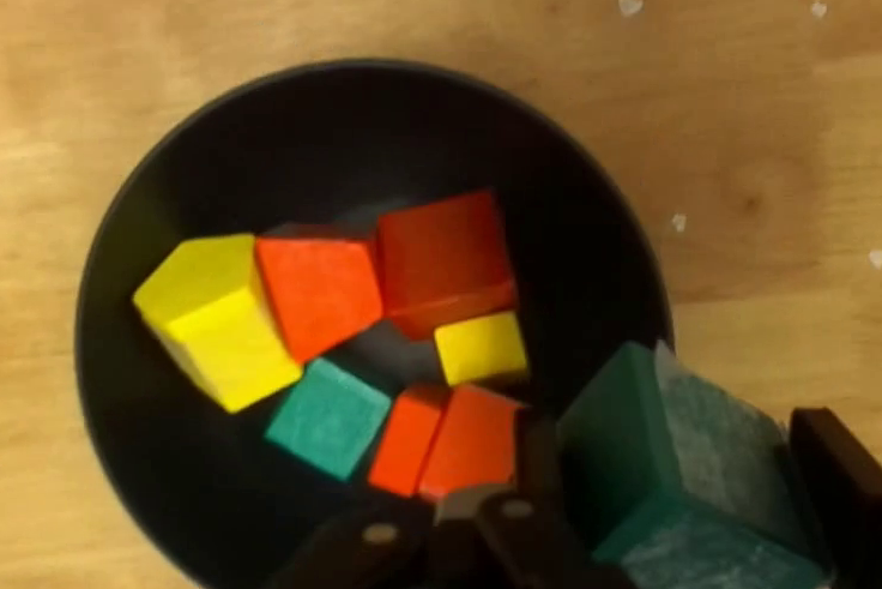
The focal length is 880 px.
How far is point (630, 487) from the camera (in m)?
0.136
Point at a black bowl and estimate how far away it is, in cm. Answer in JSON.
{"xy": [346, 139], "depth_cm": 27.5}
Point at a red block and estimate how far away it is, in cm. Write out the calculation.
Location: (447, 275)
Edge pixels: (382, 282), (506, 251)
Apparent size = sqrt((506 - 382)^2 + (282 - 251)^2) = 128 px
True size ≈ 4.0 cm
Depth = focal length * true size / apparent size = 880 * 4.0 / 128 = 27.5 cm
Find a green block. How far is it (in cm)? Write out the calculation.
Location: (325, 427)
Edge pixels: (305, 461), (354, 377)
Apparent size = sqrt((354 - 305)^2 + (461 - 377)^2) = 97 px
True size ≈ 3.3 cm
Depth = focal length * true size / apparent size = 880 * 3.3 / 97 = 29.9 cm
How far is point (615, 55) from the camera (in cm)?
29.2
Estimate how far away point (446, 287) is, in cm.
26.7
